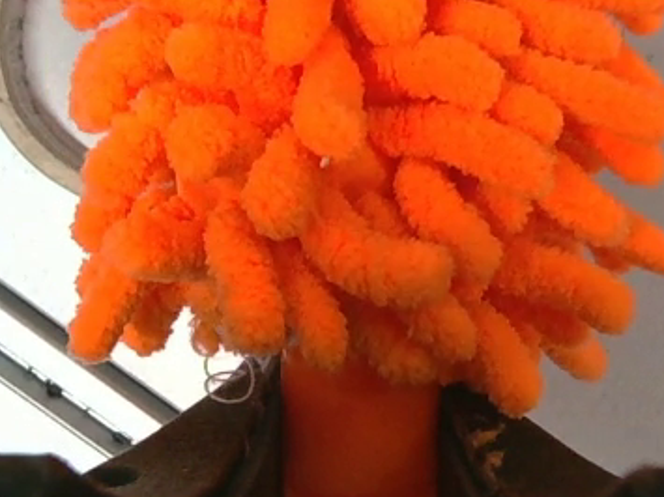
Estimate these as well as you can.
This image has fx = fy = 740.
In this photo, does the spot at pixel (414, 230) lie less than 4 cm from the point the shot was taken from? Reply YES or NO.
NO
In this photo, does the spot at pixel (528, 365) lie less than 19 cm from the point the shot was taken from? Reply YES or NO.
YES
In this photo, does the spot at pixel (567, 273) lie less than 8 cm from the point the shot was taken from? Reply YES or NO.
NO
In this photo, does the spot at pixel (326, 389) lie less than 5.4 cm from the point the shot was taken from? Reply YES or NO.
NO
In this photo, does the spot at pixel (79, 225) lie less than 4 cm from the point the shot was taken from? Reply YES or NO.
NO
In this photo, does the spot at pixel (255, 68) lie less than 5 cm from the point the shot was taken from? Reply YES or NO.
NO
